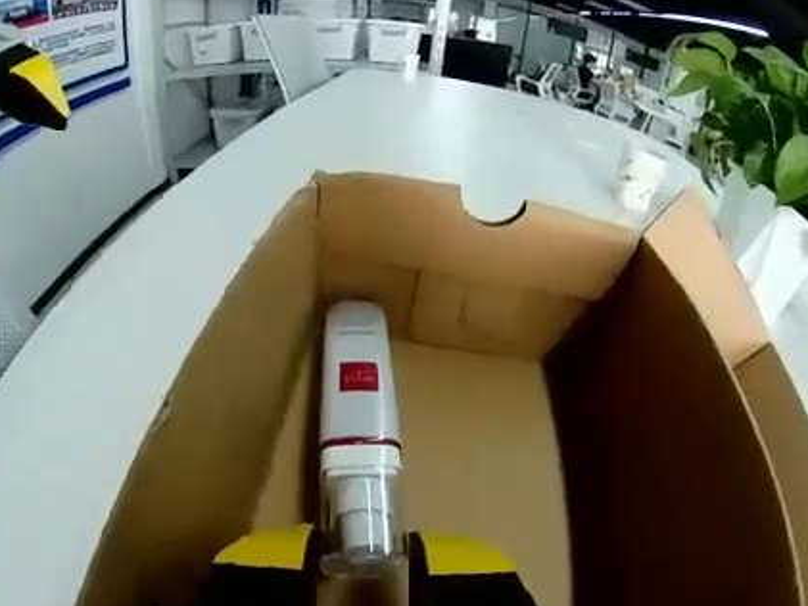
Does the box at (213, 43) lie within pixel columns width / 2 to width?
no
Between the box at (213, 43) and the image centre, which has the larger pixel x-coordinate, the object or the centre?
the centre
